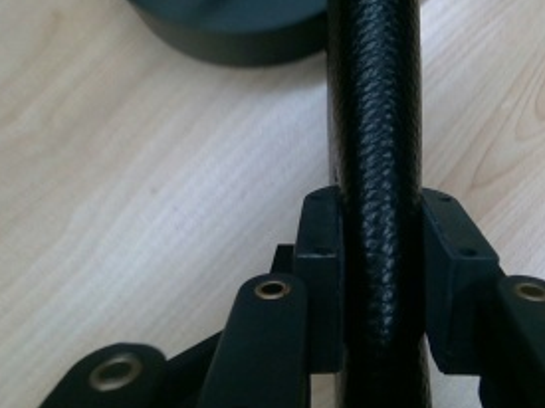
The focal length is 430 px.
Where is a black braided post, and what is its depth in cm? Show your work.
Location: (373, 6)
Edges: (343, 199), (418, 196)
Span in the image = √((418 - 343)² + (199 - 196)²) = 75 px
Physical span ≈ 1.7 cm
Distance = focal length · physical span / span in the image = 430 · 1.7 / 75 = 9.7 cm
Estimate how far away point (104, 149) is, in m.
0.208
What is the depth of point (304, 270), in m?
0.078
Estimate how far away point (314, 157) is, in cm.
20.2
